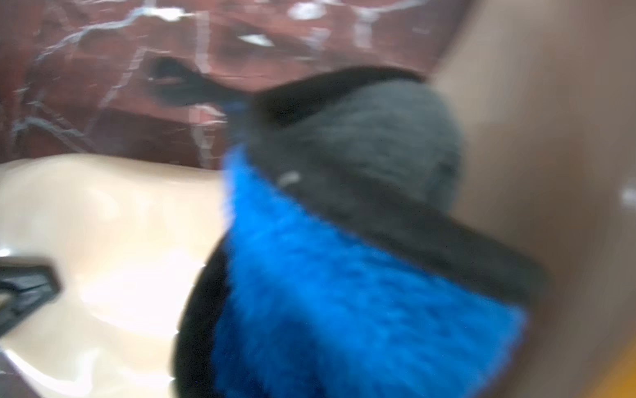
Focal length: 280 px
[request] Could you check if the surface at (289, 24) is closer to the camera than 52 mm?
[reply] no
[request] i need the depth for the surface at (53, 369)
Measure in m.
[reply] around 0.145 m
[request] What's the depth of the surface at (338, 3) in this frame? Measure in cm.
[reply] around 12.1 cm
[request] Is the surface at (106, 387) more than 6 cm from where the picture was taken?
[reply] yes
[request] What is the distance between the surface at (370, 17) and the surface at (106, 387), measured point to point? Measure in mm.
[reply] around 212 mm
